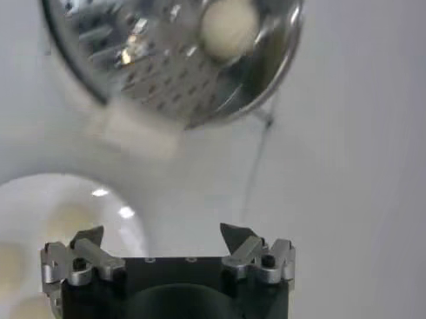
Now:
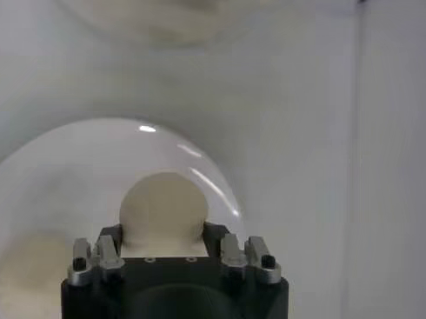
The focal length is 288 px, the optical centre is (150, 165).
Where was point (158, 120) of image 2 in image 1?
[107, 178]
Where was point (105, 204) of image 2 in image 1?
[55, 230]
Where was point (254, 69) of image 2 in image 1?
[183, 155]
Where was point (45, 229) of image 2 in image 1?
[7, 240]
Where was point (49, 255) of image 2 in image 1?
[5, 259]
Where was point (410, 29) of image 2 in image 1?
[296, 148]
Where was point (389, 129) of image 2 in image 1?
[269, 213]
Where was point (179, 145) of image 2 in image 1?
[116, 200]
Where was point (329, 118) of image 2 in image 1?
[228, 198]
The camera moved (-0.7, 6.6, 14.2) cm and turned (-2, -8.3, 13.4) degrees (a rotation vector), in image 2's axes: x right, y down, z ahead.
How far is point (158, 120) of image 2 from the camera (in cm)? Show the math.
In image 1: (107, 178)
Lens distortion: small
With the camera's turn undone = (107, 178) rotated by (2, 8.3, -13.4) degrees = (152, 173)
Parallax in y = 173 - 120 = 53 px
Pixels from centre = 173 - 165 = 8 px
Depth = (focal length * move down - pixels from centre * move ahead) / parallax = (288 * 6.6 - 8 * 14.2) / 53 = (1900.8 - 113.6) / 53 = 1787.2 / 53 = 33.7 cm
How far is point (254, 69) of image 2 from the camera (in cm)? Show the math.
In image 1: (183, 155)
Lens distortion: small
With the camera's turn undone = (183, 155) rotated by (2, 8.3, -13.4) degrees = (221, 132)
Parallax in y = 132 - 69 = 63 px
Pixels from centre = 132 - 165 = -33 px
Depth = (focal length * move down - pixels from centre * move ahead) / parallax = (288 * 6.6 - (-33) * 14.2) / 63 = (1900.8 - (-468.6)) / 63 = 2369.4 / 63 = 37.6 cm
